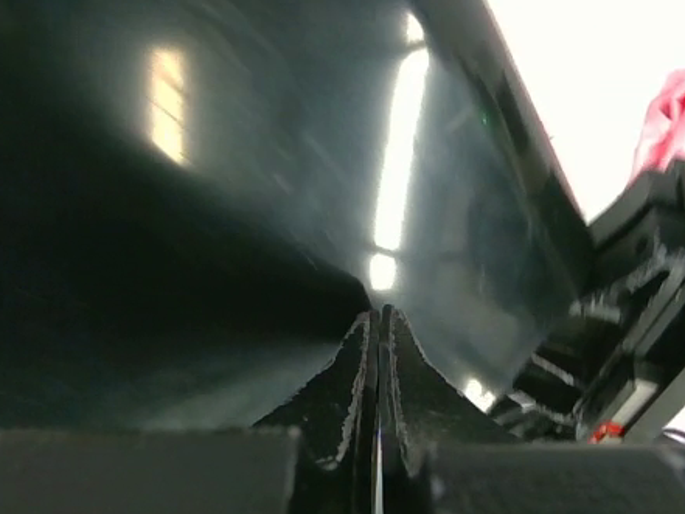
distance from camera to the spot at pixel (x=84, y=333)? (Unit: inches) Approximately 4.8 in
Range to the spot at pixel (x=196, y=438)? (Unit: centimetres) Approximately 3.5 cm
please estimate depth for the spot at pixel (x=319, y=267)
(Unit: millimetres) Approximately 139 mm
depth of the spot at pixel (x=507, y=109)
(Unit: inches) Approximately 5.8 in
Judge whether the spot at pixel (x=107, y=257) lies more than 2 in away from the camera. Yes
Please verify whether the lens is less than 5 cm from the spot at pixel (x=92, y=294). No
